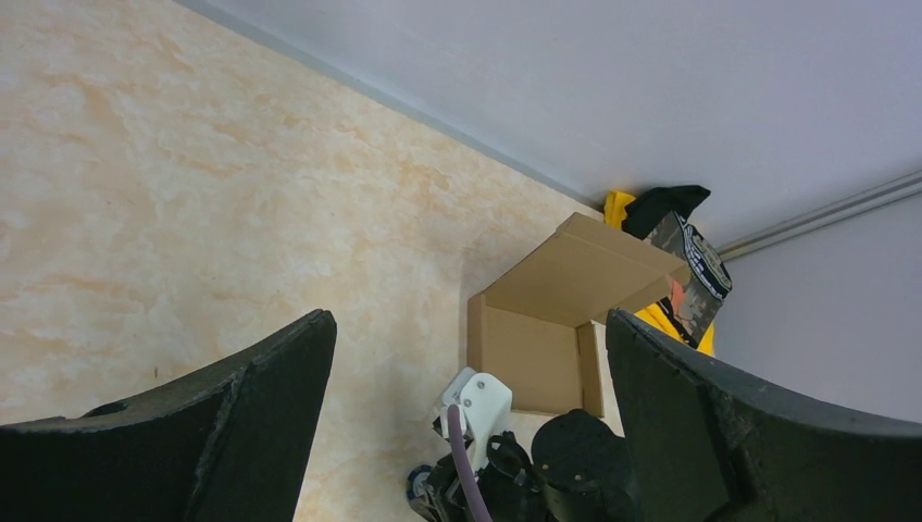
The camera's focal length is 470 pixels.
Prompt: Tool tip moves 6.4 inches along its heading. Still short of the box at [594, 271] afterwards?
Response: yes

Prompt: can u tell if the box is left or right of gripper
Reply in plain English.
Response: The box? right.

